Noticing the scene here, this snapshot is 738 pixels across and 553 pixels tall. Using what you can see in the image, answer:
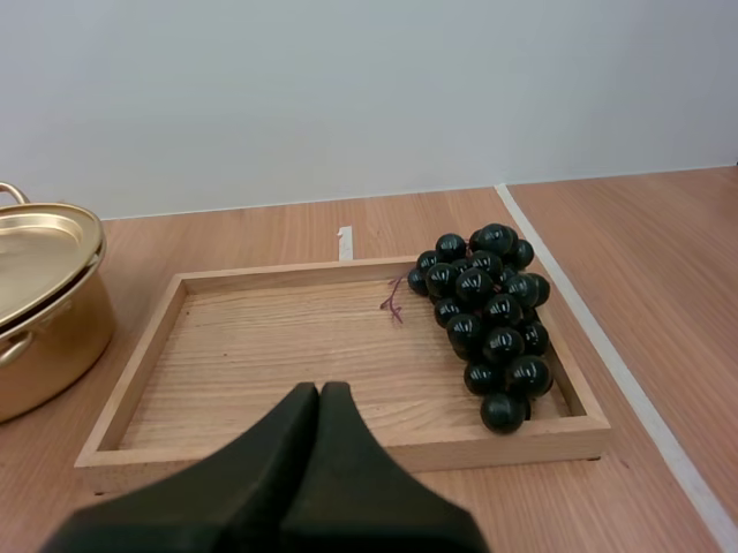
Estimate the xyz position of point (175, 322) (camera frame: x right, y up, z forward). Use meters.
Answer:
(-0.143, -0.030, 0.321)

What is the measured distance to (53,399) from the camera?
282mm

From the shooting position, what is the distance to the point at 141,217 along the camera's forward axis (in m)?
0.47

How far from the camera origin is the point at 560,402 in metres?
0.24

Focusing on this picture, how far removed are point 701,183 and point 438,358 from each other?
1.219ft

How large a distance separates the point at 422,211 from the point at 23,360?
0.33 m

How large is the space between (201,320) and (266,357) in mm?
67

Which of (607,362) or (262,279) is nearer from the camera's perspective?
(607,362)

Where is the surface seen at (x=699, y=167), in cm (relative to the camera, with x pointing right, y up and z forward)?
(34.9, 12.2, 47.5)

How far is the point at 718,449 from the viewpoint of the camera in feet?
0.74

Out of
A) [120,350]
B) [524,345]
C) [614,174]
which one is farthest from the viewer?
[614,174]

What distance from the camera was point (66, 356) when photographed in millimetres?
275

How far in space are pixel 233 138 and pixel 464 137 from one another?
0.739 feet

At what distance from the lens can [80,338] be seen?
28.2 centimetres

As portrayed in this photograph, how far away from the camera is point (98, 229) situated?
0.30 metres

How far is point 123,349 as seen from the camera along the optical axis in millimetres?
314

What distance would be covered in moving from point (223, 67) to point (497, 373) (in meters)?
0.35

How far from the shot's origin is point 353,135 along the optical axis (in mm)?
435

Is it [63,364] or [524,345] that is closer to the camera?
[524,345]

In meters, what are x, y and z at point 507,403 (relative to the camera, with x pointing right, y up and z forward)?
(0.062, -0.057, 0.208)

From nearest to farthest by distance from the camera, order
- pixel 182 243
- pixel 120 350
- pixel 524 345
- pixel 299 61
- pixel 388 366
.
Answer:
1. pixel 524 345
2. pixel 388 366
3. pixel 120 350
4. pixel 299 61
5. pixel 182 243

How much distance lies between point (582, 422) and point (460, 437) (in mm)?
60

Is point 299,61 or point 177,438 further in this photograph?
point 299,61
